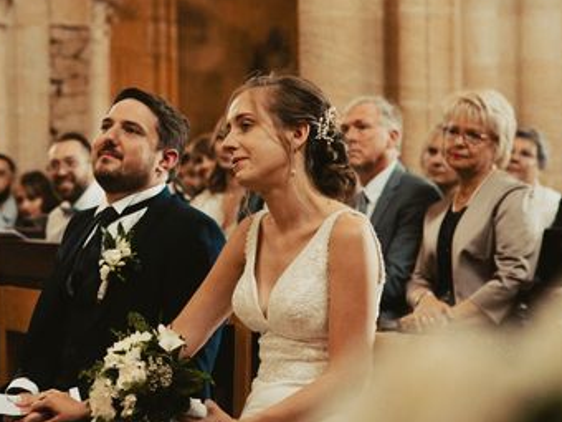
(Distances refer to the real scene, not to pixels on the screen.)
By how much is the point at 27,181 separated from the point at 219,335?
6.38m

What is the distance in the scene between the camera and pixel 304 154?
3785 mm

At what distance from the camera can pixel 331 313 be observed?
3579 mm

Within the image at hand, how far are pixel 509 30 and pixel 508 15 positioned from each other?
0.10 m

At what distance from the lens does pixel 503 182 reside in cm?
528

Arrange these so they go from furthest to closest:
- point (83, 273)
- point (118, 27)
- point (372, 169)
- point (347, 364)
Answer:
point (118, 27) → point (372, 169) → point (83, 273) → point (347, 364)

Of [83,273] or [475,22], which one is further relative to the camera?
[475,22]

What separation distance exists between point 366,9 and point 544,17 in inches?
44.8

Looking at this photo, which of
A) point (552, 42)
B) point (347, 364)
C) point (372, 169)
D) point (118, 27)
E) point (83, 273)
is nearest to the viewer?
point (347, 364)

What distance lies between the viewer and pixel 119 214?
4334mm

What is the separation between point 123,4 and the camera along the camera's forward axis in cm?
1820

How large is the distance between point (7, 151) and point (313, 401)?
10.2 meters

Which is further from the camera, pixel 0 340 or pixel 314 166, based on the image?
pixel 0 340

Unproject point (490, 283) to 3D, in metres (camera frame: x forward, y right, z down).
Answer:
(5.18, 0.69, 0.24)

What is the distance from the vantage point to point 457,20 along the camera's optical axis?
10.1 metres

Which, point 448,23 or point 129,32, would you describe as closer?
point 448,23

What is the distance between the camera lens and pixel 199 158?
9.19 m

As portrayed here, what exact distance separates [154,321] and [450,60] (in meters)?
6.18

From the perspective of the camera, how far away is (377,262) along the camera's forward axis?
3.64 metres

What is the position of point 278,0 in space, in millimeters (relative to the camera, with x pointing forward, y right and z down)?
(19569, -31, -2633)

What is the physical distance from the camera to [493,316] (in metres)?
5.23

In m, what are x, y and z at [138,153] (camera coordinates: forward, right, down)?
(4.31, -0.40, -0.16)

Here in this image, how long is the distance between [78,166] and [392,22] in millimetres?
3091
